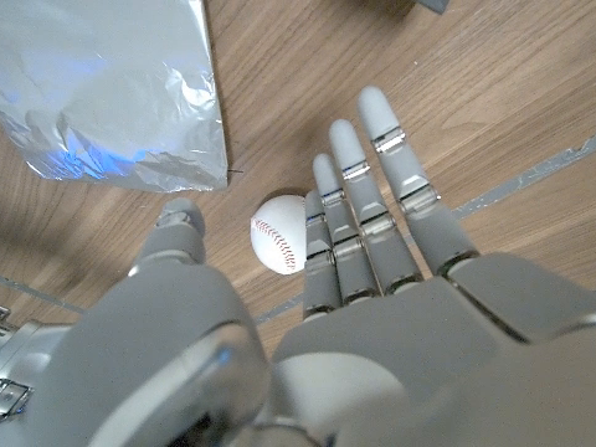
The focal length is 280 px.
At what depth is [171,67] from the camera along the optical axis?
218mm

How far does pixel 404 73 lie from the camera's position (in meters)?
0.21

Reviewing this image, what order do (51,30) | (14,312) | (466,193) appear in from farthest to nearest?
1. (14,312)
2. (466,193)
3. (51,30)

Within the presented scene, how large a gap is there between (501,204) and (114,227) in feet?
1.43

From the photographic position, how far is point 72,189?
312mm

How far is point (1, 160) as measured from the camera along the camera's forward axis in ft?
0.97

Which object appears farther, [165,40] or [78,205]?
[78,205]

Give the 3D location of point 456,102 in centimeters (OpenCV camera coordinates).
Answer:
(13.2, -9.2, 21.9)

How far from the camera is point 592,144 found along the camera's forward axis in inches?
9.03

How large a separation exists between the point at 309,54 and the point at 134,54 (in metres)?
0.13

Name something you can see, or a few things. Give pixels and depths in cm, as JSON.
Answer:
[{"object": "ball", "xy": [278, 232], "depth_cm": 24.3}]

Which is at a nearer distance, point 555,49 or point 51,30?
point 555,49

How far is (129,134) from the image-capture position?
0.25 m

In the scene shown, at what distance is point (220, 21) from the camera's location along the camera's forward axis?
20.3cm

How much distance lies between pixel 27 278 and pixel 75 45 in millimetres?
350

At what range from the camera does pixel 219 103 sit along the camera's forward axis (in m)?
0.23

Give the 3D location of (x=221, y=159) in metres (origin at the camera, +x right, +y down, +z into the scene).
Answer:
(-0.067, -0.052, 0.258)

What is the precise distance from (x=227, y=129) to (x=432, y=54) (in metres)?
0.17
